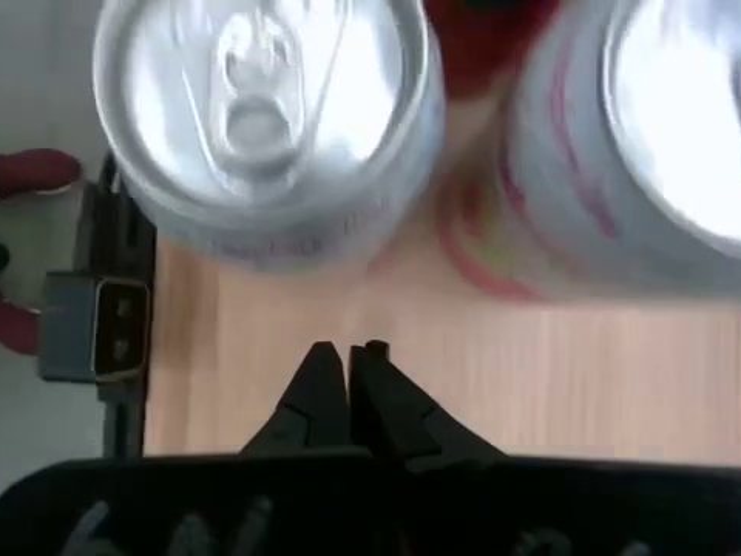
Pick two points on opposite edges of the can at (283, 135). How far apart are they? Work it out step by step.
True size ≈ 5.5 cm
Edge pixels: (107, 135), (442, 135)
Apparent size = 442 - 107 = 335 px
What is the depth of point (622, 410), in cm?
18.2
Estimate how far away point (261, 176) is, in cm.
7.6
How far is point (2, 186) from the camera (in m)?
1.09
